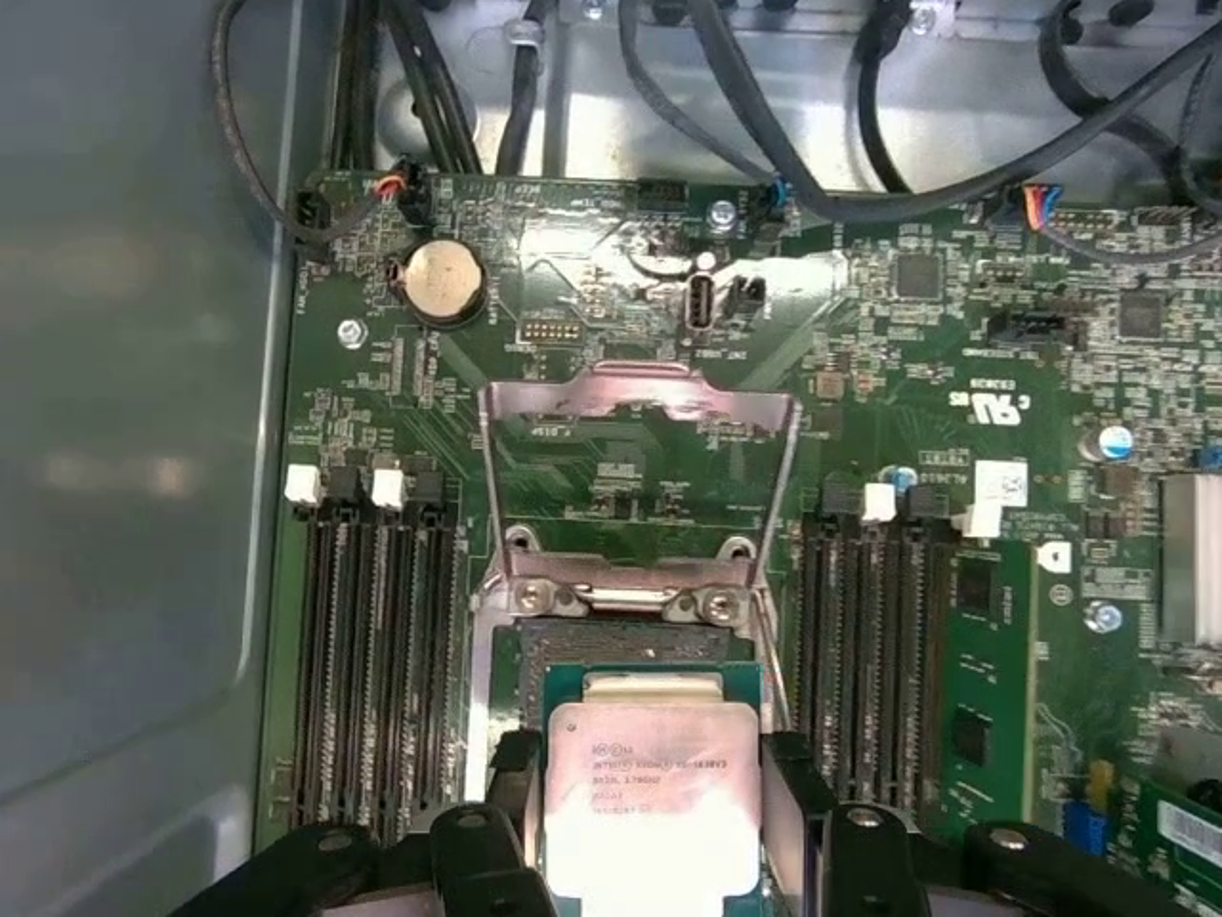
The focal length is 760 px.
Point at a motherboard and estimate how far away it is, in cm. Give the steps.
Location: (927, 438)
Endpoints: (284, 501), (1191, 559)
Size in the image = √((1191 - 284)² + (559 - 501)²) = 909 px
Actual size ≈ 22.0 cm
Depth = focal length · actual size / size in the image = 760 · 22.0 / 909 = 18.4 cm
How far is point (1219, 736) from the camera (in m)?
0.15
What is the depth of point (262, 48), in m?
0.18
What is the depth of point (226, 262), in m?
0.17
